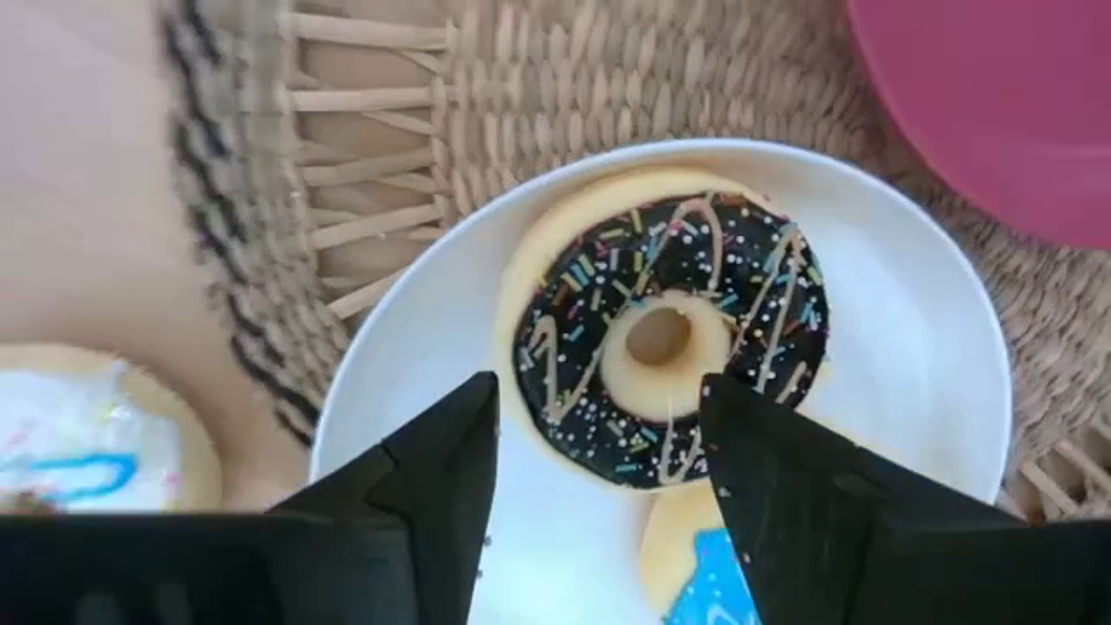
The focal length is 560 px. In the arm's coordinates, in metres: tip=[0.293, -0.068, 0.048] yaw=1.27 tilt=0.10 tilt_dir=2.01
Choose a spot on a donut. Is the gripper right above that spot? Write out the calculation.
Donut: at (665, 292)
Where the gripper would land: (596, 368)
Error right in the image ~ 0.016 m
Error up in the image ~ 0.017 m
Image right, in the arm's axes = (cos(yaw), sin(yaw)) = (cos(1.27), sin(1.27)) = (0.296, 0.955)
Image up, in the arm's axes = (-sin(yaw), cos(yaw)) = (-0.955, 0.296)
Move = error right * image right + error up * image up = 0.016 * (0.296, 0.955) + 0.017 * (-0.955, 0.296) = (-0.011, 0.020) m
Target = tip + move = (0.293, -0.068) + (-0.011, 0.020) = (0.282, -0.048) m
Distance to move = sqrt((-0.011)**2 + 0.020**2) = 0.023 m
Lined up (within 0.02 m)? 0.023 >= 0.02, so no
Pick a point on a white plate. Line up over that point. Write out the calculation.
White plate: at (912, 393)
Where the gripper would land: (596, 368)
Error right in the image ~ 0.092 m
Error up in the image ~ -0.017 m
Image right, in the arm's axes = (cos(yaw), sin(yaw)) = (cos(1.27), sin(1.27)) = (0.296, 0.955)
Image up, in the arm's axes = (-sin(yaw), cos(yaw)) = (-0.955, 0.296)
Move = error right * image right + error up * image up = 0.092 * (0.296, 0.955) + (-0.017) * (-0.955, 0.296) = (0.043, 0.083) m
Target = tip + move = (0.293, -0.068) + (0.043, 0.083) = (0.336, 0.015) m
Distance to move = sqrt(0.043**2 + 0.083**2) = 0.093 m
Lined up to begin with (within 0.02 m)? 0.093 >= 0.02, so no
